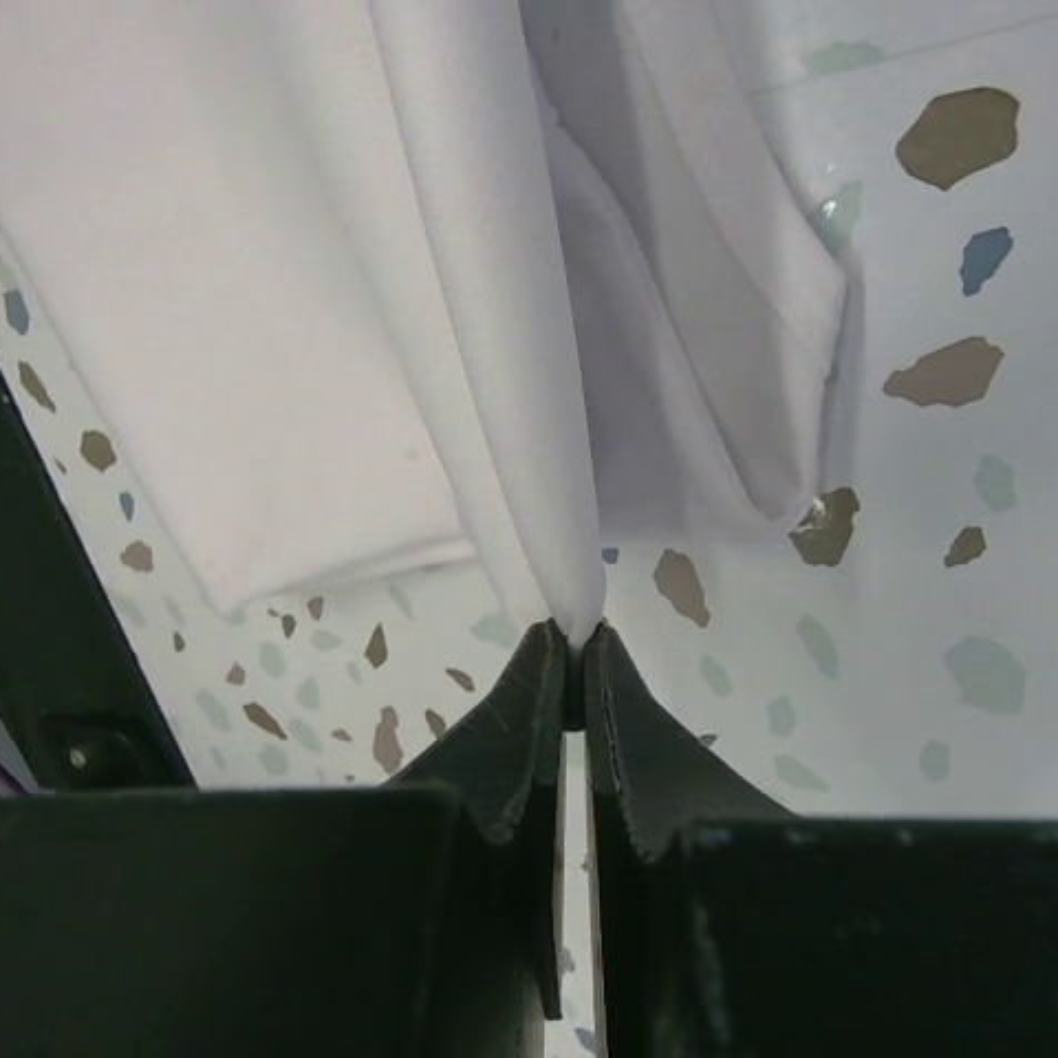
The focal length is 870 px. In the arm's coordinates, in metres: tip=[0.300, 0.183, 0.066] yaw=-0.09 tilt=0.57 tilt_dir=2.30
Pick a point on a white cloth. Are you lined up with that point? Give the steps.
White cloth: pixel (314, 236)
Spot straight below the gripper: (691, 505)
Error right in the picture ≈ -0.090 m
Error up in the picture ≈ 0.054 m
Picture right, in the arm's axes = (cos(yaw), sin(yaw)) = (cos(-0.09), sin(-0.09)) = (0.996, -0.090)
Picture up, in the arm's axes = (-sin(yaw), cos(yaw)) = (0.090, 0.996)
Move = error right × picture right + error up × picture up = -0.090 × (0.996, -0.090) + 0.054 × (0.090, 0.996) = (-0.085, 0.062) m
Goal = tip + move = (0.300, 0.183) + (-0.085, 0.062) = (0.215, 0.245) m
Length of the move = √((-0.085)² + 0.062²) = 0.105 m
Lined up (within 0.02 m)? 0.105 ≥ 0.02, so no
